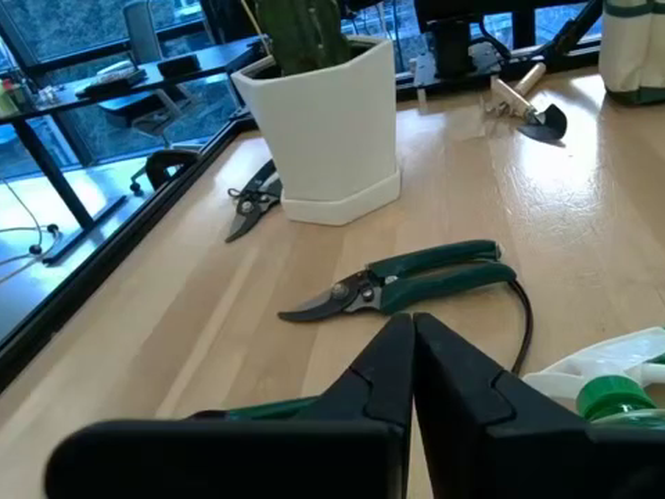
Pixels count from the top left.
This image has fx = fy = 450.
Query: Where in the image do you see a bottle, and how far from the camera (in meters)?
Result: (x=654, y=374), 0.190 m
